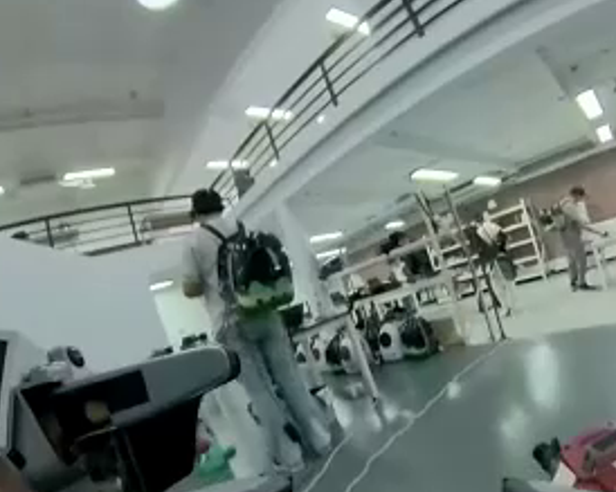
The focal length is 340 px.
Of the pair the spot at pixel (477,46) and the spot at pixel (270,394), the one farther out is the spot at pixel (477,46).
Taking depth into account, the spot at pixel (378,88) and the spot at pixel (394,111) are 26 cm apart.
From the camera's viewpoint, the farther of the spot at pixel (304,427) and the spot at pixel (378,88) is the spot at pixel (378,88).
